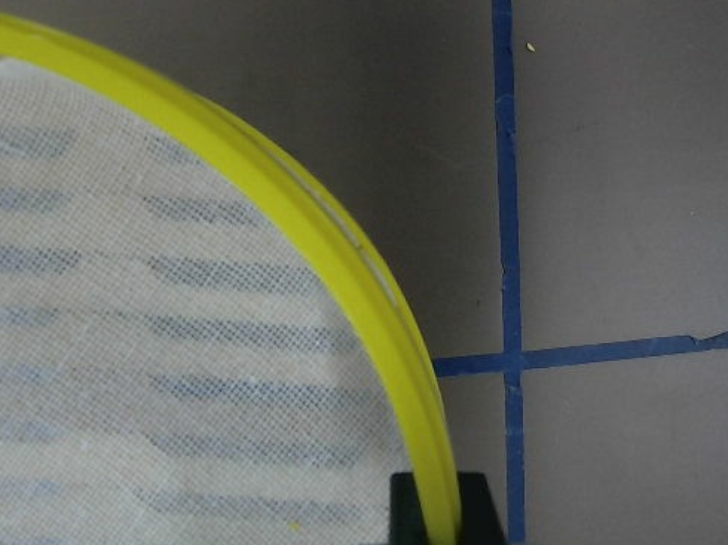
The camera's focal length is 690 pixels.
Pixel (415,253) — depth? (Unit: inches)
13.5 in.

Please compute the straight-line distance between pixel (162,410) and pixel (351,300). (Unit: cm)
6.3 cm.

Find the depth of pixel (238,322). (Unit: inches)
6.2 in.

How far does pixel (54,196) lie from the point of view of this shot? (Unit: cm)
15.4 cm.

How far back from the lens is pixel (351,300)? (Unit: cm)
12.7 cm.

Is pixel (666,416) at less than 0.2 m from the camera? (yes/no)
No.

